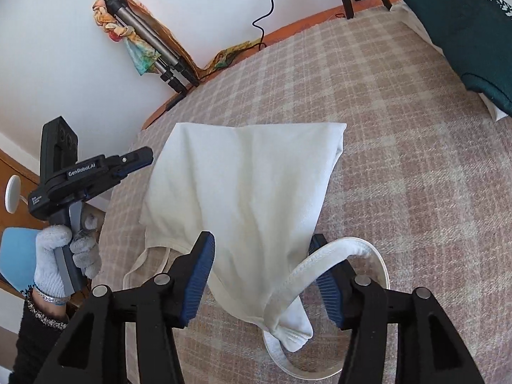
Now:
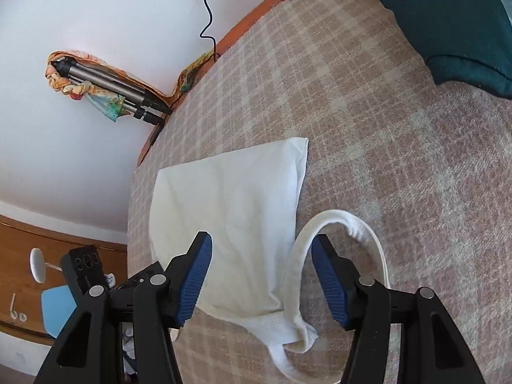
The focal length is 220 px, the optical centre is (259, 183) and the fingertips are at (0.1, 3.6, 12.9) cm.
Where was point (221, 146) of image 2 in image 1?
[256, 118]
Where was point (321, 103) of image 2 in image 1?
[364, 101]
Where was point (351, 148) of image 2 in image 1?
[386, 138]
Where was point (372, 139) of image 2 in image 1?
[403, 134]
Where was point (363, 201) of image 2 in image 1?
[391, 178]
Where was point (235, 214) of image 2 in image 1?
[259, 182]
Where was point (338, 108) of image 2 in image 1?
[379, 107]
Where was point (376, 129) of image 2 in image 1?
[408, 128]
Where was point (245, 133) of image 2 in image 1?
[284, 111]
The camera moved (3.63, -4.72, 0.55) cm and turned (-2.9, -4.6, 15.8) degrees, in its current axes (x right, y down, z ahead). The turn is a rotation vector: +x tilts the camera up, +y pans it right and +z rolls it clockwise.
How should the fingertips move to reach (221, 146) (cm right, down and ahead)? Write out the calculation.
In image 1: (256, 118)
Lens distortion: small
Without the rotation = (256, 118) rotated by (2.9, 4.6, -15.8) degrees = (254, 107)
Parallax in y = 107 - 146 = -39 px
Pixels from centre = 107 - 183 = -76 px
Depth = (focal length * move down - pixels from centre * move ahead) / parallax = (220 * (-4.72) - (-76) * 0.55) / (-39) = (-1038.4 - (-41.8)) / (-39) = -996.6 / (-39) = 25.6 cm
Right of the camera = (x - centre x) * depth / focal length = (221 - 259) * 25.6 / 220 = -4.4 cm
Down from the camera = (y - centre y) * depth / focal length = (146 - 183) * 25.6 / 220 = -4.3 cm
Offset = (right, down, depth) - fingertips = (-4.4, -4.3, 25.6) - (0.1, 3.6, 12.9) = (-4.5, -7.9, 12.7) cm
Would closing now pinch that exact spot? no
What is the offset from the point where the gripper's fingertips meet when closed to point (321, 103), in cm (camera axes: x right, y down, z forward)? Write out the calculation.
In image 1: (364, 101)
Lens distortion: too large to triangulate
Depth by eye: about 16.7 cm
Right of the camera: about 5.1 cm
Down from the camera: about -6.6 cm
Offset = (right, down, depth) - fingertips = (5.1, -6.6, 16.7) - (0.1, 3.6, 12.9) = (5.0, -10.2, 3.8) cm
Would closing now pinch that exact spot? no
